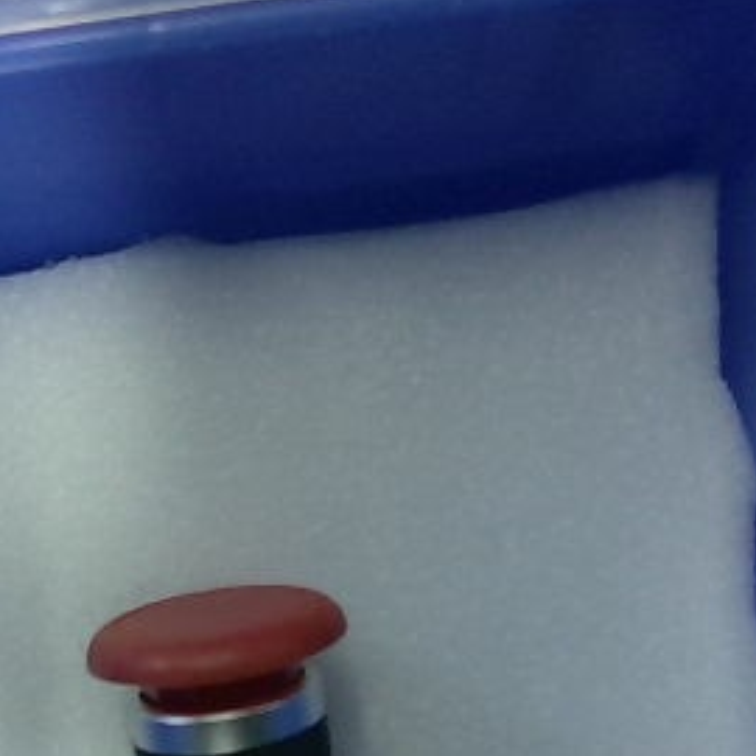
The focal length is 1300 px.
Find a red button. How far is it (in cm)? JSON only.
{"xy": [219, 648], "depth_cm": 17.8}
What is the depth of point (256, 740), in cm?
18.3
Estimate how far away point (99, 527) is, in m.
0.211
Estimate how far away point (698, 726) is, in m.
0.215
